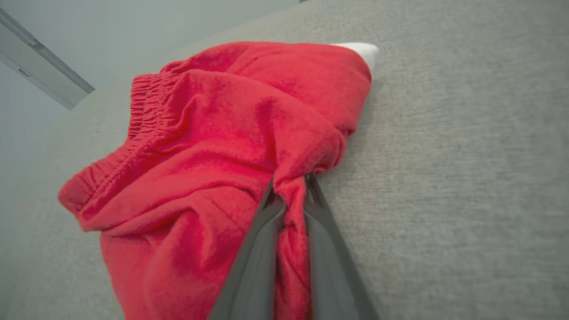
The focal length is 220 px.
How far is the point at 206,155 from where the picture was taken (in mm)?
116

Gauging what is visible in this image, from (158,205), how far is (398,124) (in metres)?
0.129

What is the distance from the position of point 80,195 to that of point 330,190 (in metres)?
0.142

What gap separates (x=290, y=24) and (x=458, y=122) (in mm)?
203

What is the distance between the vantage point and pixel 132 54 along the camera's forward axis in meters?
0.767

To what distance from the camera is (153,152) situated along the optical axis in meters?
0.130

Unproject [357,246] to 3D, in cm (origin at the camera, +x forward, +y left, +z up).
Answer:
(9.1, -3.1, -3.6)

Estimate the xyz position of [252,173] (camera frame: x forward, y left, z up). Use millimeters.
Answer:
(108, 15, -7)

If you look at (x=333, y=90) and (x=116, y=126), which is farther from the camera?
(x=116, y=126)

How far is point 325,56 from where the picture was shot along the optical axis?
110 millimetres

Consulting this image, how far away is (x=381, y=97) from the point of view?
125 millimetres

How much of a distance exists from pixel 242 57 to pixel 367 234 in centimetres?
11.3

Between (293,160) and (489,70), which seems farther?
(489,70)

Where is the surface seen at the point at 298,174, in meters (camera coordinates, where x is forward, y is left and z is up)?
(0.086, -0.006, -0.006)

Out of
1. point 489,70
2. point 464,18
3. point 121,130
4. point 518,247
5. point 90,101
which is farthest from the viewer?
point 90,101

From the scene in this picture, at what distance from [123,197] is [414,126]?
0.515 ft

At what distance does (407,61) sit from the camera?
0.134 metres

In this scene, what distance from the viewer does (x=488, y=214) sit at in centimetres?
7.9

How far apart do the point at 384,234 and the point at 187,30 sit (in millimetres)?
790

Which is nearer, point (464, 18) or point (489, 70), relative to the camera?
point (489, 70)

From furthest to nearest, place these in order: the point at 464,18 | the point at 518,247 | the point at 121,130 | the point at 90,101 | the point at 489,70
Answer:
the point at 90,101
the point at 121,130
the point at 464,18
the point at 489,70
the point at 518,247

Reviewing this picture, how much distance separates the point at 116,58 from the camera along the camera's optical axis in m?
0.790

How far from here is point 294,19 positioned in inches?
9.55
